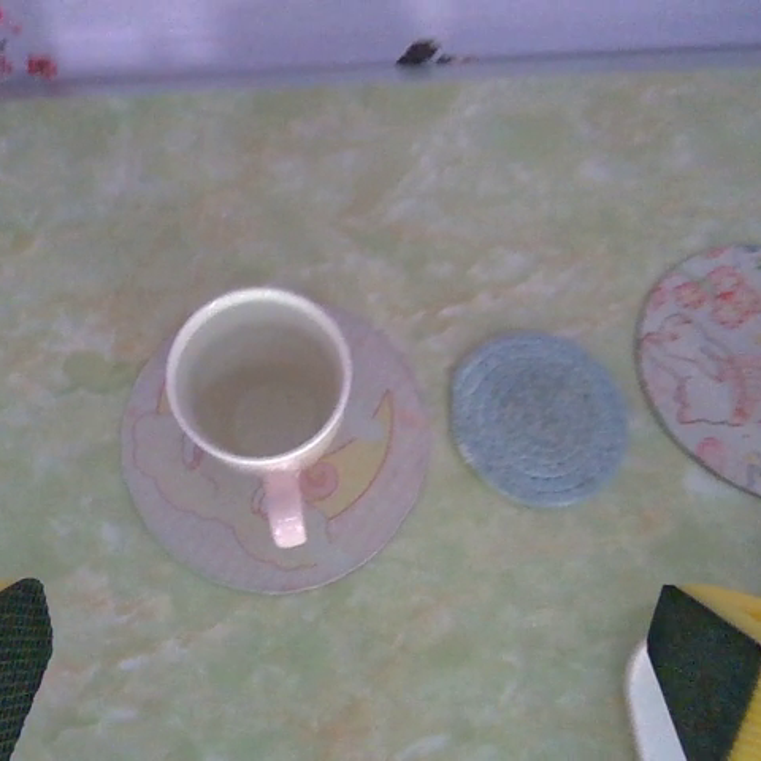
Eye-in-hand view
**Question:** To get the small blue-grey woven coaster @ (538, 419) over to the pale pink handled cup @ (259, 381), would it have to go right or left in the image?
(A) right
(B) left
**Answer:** (B)

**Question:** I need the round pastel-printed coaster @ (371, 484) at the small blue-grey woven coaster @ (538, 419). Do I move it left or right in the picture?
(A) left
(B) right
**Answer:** (B)

